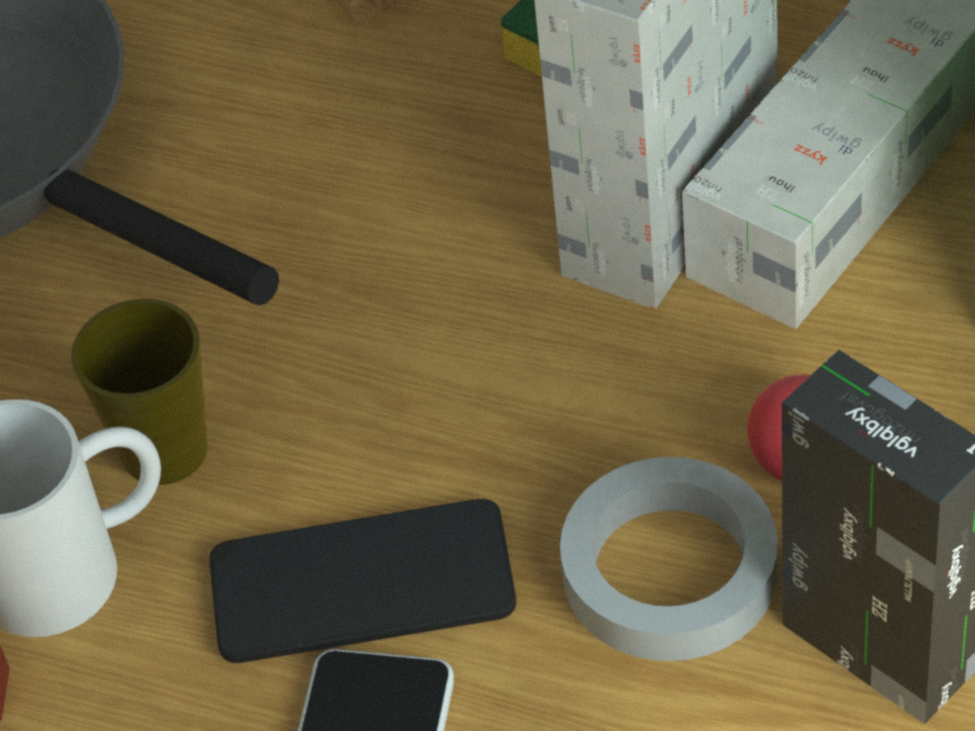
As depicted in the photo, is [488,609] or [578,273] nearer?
[488,609]

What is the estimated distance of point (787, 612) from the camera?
136.1cm

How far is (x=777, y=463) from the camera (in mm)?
1396

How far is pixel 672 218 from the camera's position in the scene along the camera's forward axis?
148.3 cm

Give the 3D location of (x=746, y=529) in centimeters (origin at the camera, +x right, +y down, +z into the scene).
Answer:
(12.9, 8.2, 138.3)

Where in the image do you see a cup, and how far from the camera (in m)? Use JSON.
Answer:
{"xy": [141, 363], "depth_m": 1.459}

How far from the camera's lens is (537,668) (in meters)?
1.370

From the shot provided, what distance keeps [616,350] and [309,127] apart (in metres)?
0.251

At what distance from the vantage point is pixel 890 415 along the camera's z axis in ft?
4.021

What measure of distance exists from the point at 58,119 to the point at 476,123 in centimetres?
24.8

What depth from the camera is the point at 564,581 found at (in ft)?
4.562

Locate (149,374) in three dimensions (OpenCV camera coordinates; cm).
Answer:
(-17.9, 0.5, 146.5)

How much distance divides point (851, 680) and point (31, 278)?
524 mm

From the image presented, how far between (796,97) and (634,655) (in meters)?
0.333

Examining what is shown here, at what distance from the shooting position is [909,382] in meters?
1.464

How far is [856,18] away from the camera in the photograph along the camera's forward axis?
153.9 cm

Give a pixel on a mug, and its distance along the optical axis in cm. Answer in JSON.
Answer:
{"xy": [62, 527], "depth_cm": 135.4}

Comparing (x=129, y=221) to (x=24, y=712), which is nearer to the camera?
(x=24, y=712)

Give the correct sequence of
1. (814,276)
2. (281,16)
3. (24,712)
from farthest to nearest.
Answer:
(281,16) → (814,276) → (24,712)
